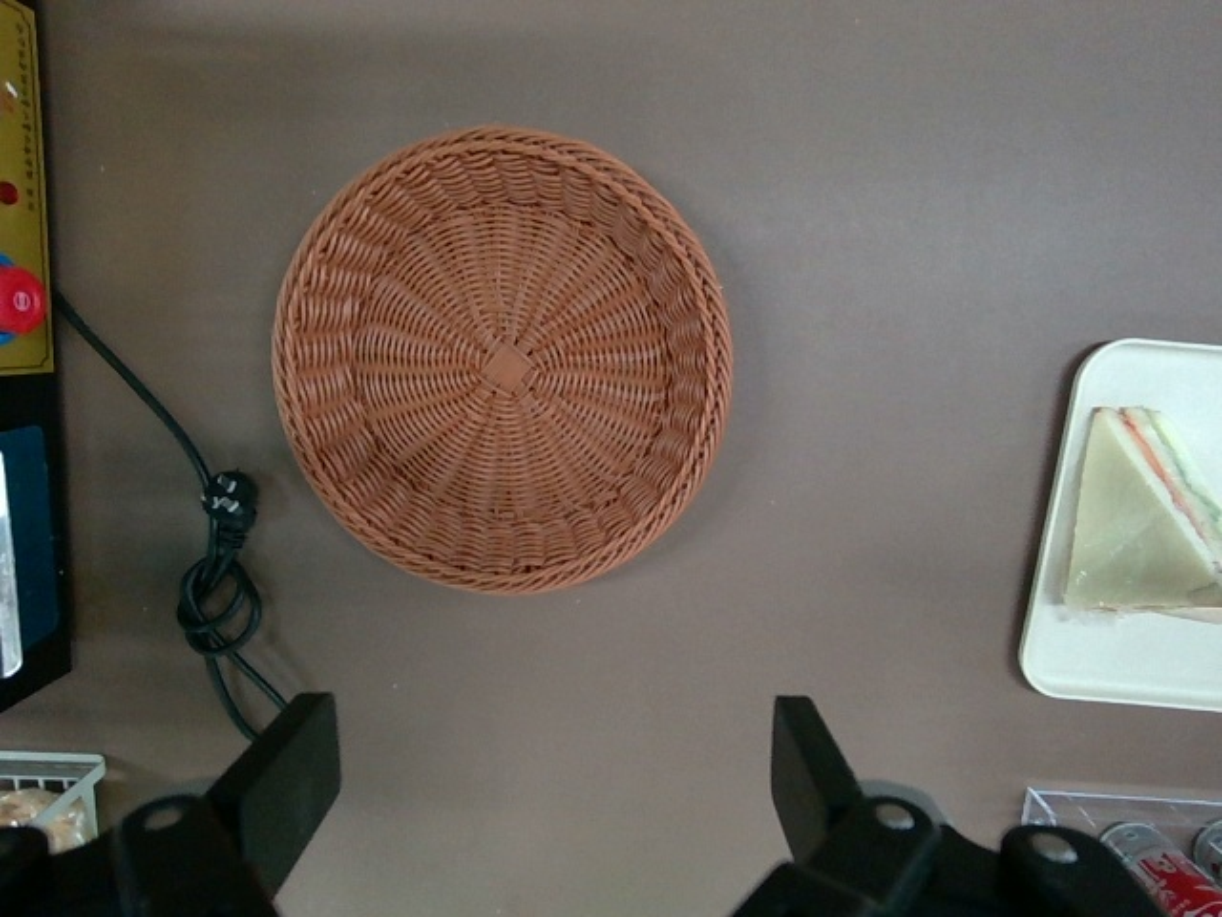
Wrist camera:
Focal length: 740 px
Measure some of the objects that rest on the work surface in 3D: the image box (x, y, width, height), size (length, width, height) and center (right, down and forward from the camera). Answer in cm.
- round wicker basket: [273, 128, 458, 464], [28.2, 28.0, 5.7], [-6.9, -5.9, 49.4] cm

